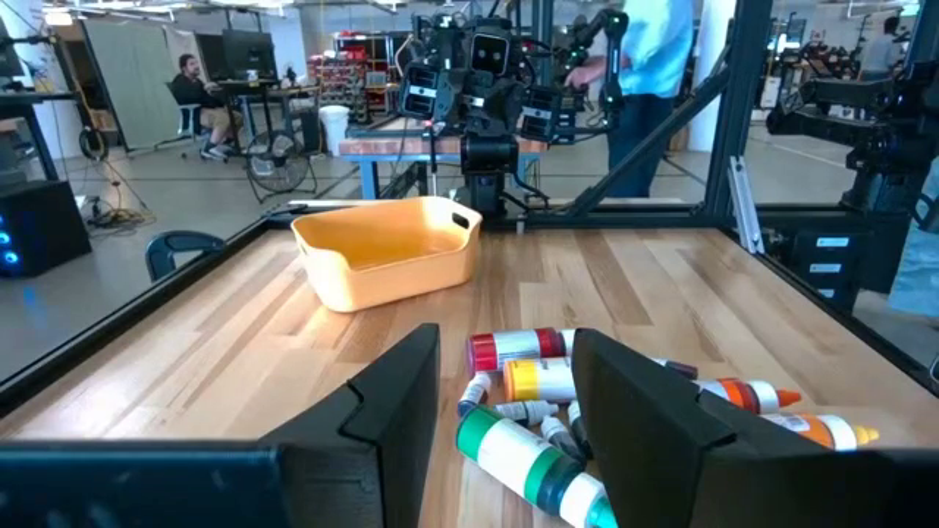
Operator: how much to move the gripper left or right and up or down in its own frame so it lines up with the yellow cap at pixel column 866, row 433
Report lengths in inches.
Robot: right: 9.7 inches / down: 5.9 inches
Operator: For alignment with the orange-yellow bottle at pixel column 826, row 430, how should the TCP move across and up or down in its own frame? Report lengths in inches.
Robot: right: 8.3 inches / down: 5.5 inches
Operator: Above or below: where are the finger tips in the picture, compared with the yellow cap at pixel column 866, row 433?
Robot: above
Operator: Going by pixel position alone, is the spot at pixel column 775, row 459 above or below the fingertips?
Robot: below
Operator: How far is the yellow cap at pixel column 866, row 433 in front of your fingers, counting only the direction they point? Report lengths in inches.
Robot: 6.1 inches
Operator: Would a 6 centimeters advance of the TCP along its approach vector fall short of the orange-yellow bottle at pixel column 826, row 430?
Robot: yes
